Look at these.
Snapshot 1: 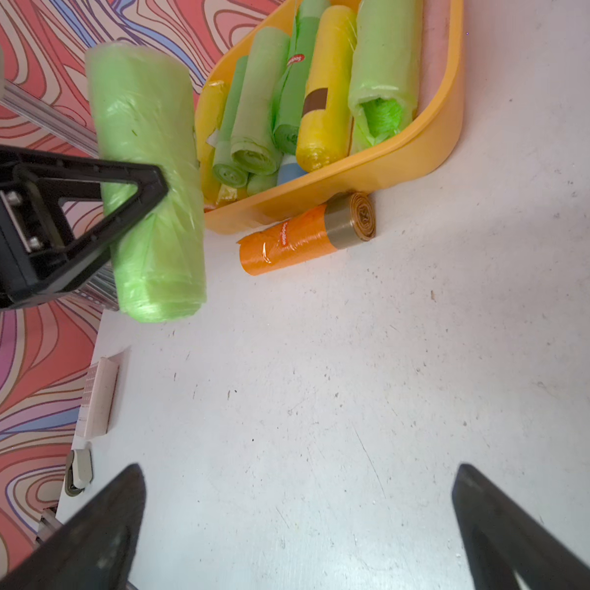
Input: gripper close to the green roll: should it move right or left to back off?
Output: right
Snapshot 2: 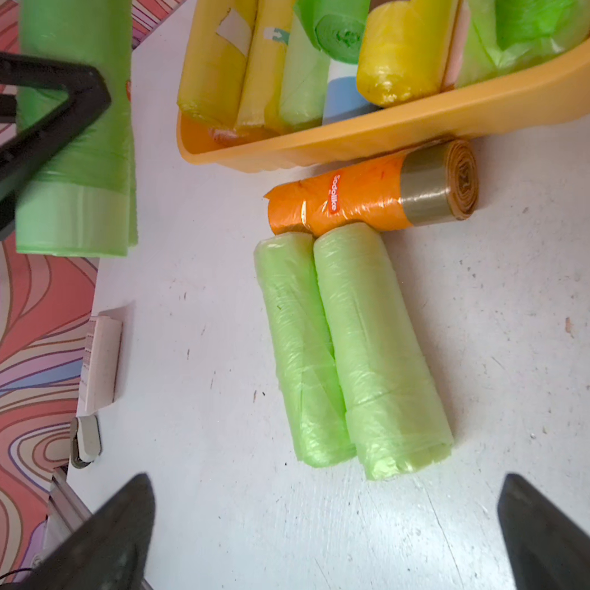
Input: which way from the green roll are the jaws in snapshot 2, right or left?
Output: left
